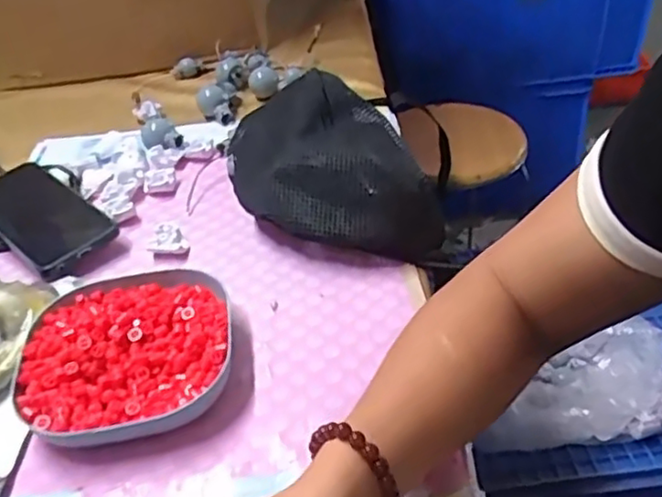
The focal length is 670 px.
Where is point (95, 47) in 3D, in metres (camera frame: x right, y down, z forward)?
(-0.373, -0.318, 1.059)

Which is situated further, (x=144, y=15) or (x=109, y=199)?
(x=144, y=15)

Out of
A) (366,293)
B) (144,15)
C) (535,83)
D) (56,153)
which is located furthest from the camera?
(535,83)

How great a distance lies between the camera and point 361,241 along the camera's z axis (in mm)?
527

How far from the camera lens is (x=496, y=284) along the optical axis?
382 mm

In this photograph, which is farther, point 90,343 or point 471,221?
point 471,221

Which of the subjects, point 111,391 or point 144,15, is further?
point 144,15

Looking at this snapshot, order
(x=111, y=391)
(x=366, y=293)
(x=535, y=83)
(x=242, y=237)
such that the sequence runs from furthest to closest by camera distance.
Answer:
(x=535, y=83) > (x=242, y=237) > (x=366, y=293) > (x=111, y=391)

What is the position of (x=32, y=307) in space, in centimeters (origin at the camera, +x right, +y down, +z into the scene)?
(-22.5, 4.4, 50.4)

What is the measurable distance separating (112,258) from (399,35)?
1161mm

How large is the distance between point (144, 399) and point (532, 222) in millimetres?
270

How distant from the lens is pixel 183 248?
0.58 m

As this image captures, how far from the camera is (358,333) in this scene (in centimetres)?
48.5

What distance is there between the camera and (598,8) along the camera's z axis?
68.01 inches

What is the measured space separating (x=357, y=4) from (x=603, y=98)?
1.71 m

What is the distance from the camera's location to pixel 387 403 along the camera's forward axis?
1.116ft

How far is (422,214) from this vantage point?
0.52 m

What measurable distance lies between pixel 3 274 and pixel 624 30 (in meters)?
1.70

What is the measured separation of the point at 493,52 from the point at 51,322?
57.12 inches

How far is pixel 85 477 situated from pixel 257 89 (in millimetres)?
530

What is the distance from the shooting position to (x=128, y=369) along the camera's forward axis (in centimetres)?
45.8

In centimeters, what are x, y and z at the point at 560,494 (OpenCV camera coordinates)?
(27.1, 29.2, 79.3)

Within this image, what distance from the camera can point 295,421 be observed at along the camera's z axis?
0.43 m
